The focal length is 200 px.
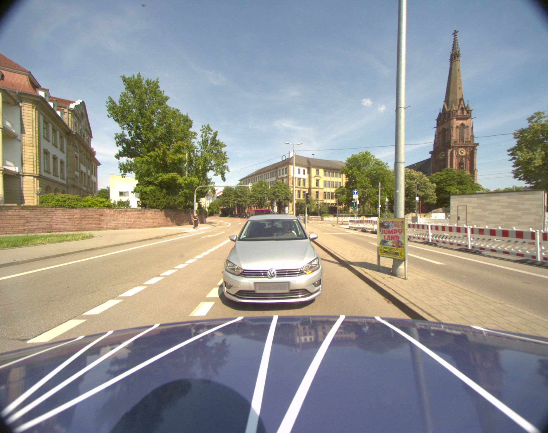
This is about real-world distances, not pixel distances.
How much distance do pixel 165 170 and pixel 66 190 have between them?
19959mm

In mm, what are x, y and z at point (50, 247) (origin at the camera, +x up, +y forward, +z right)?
(-1586, 10239, -11401)

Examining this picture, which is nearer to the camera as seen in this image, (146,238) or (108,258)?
(108,258)

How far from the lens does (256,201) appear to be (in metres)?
78.5

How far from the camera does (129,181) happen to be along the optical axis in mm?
70711

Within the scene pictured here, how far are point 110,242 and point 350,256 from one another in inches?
548

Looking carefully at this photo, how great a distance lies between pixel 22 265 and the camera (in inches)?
280

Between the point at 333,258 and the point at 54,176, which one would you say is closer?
the point at 333,258

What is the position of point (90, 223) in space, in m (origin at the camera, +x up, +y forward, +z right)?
(-0.61, 18.62, -17.08)

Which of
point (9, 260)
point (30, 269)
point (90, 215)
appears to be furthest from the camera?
point (90, 215)

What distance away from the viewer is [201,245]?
11.3 meters

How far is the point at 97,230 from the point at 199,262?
18.4 m

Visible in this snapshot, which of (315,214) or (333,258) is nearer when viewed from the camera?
(333,258)

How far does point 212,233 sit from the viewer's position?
18.9 meters

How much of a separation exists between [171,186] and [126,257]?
18913 mm

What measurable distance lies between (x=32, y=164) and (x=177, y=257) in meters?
30.0

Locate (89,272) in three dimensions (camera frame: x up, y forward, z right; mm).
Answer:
(-1770, 6336, -5829)

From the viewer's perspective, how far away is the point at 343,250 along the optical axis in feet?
26.5

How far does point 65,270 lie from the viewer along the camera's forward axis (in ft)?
21.7

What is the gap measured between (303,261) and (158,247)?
409 inches

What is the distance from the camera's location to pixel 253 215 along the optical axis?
180ft

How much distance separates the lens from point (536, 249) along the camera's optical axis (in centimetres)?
1021

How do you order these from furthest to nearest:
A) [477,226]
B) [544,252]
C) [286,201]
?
[286,201], [477,226], [544,252]
